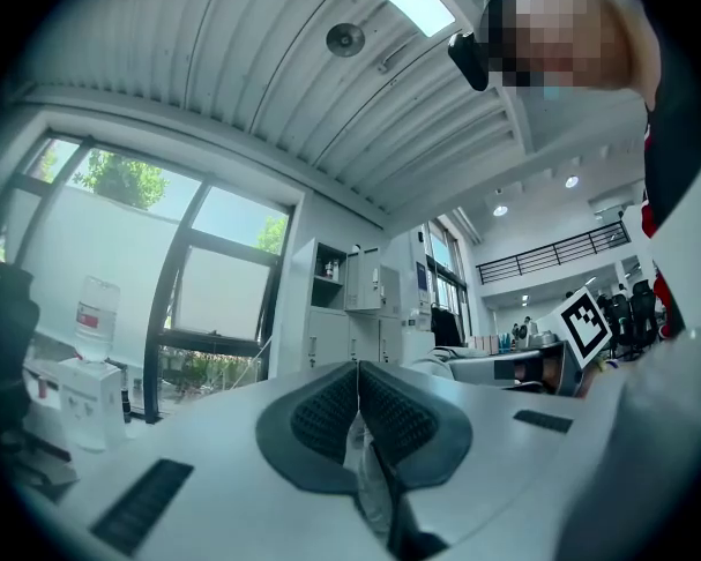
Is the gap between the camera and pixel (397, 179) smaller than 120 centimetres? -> No.
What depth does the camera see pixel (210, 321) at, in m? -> Approximately 1.389 metres.
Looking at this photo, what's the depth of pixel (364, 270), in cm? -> Approximately 127.1 centimetres.
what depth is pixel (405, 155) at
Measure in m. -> Approximately 1.655 metres.
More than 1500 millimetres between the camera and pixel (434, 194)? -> Yes.
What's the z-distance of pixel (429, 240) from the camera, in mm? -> Approximately 3995 millimetres.
